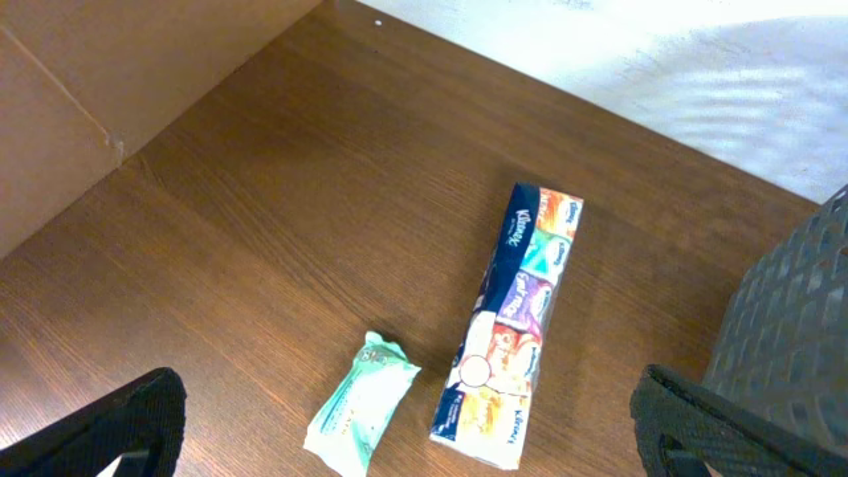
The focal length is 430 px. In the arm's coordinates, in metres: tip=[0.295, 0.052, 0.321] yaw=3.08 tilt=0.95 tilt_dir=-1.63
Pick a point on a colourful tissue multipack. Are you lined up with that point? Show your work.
Colourful tissue multipack: pixel (486, 395)
Where the gripper would land if lowered vertically: (425, 452)
Gap right in the picture ≈ 0.050 m
Gap up in the picture ≈ 0.042 m
Picture right, in the arm's axes = (cos(yaw), sin(yaw)) = (cos(3.08), sin(3.08)) = (-0.998, 0.062)
Picture up, in the arm's axes = (-sin(yaw), cos(yaw)) = (-0.062, -0.998)
Move = gap right * picture right + gap up * picture up = 0.050 * (-0.998, 0.062) + 0.042 * (-0.062, -0.998) = (-0.053, -0.039) m
Goal = tip + move = (0.295, 0.052) + (-0.053, -0.039) = (0.242, 0.013) m
Length of the move = sqrt((-0.053)^2 + (-0.039)^2) = 0.066 m
Lined up (within 0.02 m)? 0.066 >= 0.02, so no
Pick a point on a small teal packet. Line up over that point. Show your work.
Small teal packet: pixel (349, 424)
Where the gripper would land if lowered vertically: (425, 452)
Gap right in the picture ≈ -0.064 m
Gap up in the picture ≈ 0.020 m
Picture right, in the arm's axes = (cos(yaw), sin(yaw)) = (cos(3.08), sin(3.08)) = (-0.998, 0.062)
Picture up, in the arm's axes = (-sin(yaw), cos(yaw)) = (-0.062, -0.998)
Move = gap right * picture right + gap up * picture up = -0.064 * (-0.998, 0.062) + 0.020 * (-0.062, -0.998) = (0.063, -0.024) m
Goal = tip + move = (0.295, 0.052) + (0.063, -0.024) = (0.358, 0.028) m
Length of the move = sqrt(0.063^2 + (-0.024)^2) = 0.067 m
Lined up already (within 0.02 m)? 0.067 >= 0.02, so no
